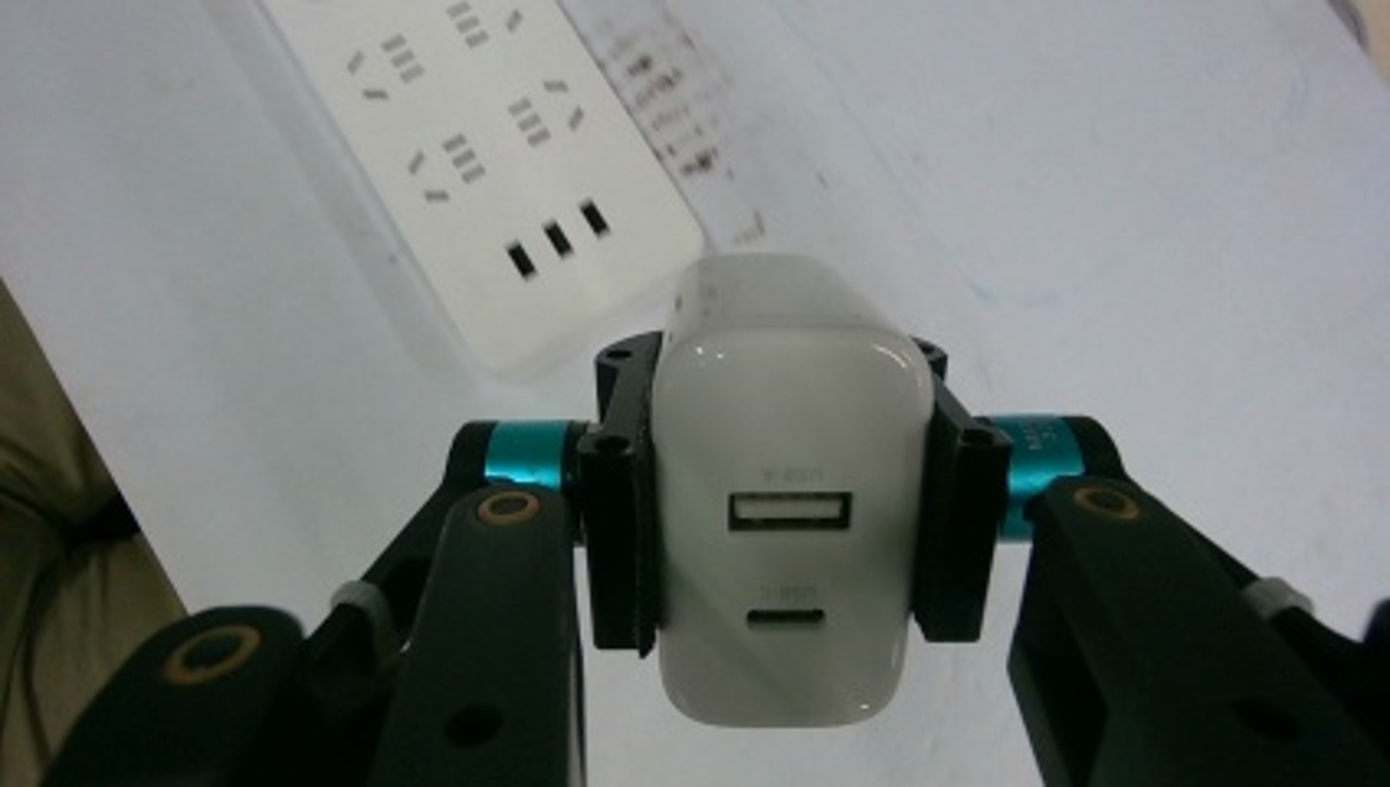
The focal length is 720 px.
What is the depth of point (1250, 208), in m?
0.283
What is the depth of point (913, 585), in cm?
9.1
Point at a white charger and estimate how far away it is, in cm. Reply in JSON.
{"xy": [794, 382], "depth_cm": 8.1}
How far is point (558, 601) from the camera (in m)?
0.061
